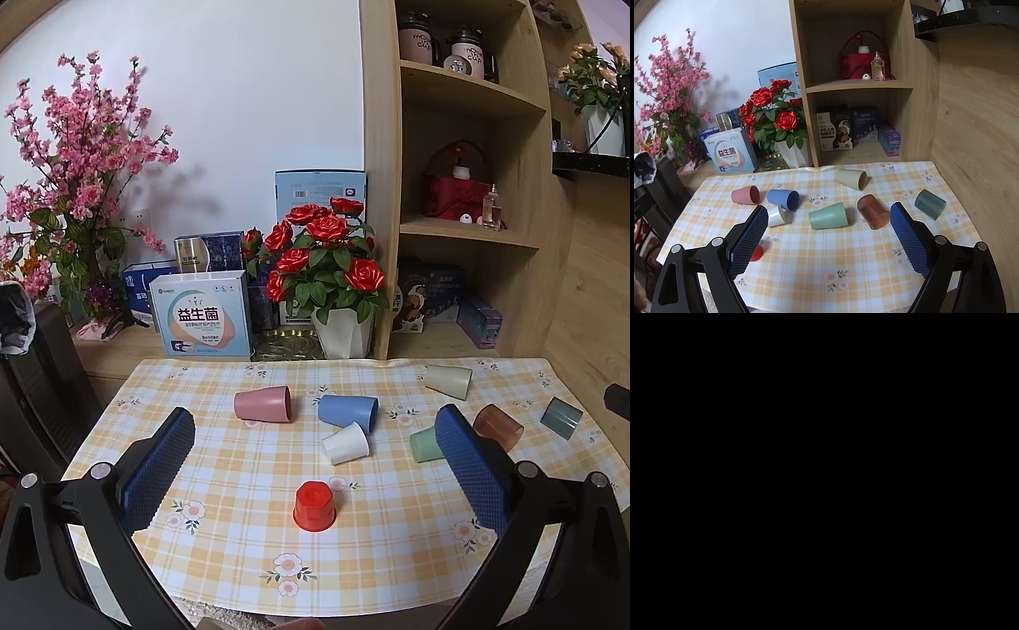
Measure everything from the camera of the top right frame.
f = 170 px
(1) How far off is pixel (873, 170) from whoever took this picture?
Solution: The distance from the camera to pixel (873, 170) is 0.685 m.
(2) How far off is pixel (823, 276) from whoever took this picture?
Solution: The distance from the camera to pixel (823, 276) is 0.332 m.
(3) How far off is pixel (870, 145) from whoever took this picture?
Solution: The distance from the camera to pixel (870, 145) is 0.927 m.
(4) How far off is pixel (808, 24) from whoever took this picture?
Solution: The distance from the camera to pixel (808, 24) is 0.674 m.
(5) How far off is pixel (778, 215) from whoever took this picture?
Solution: The distance from the camera to pixel (778, 215) is 0.458 m.
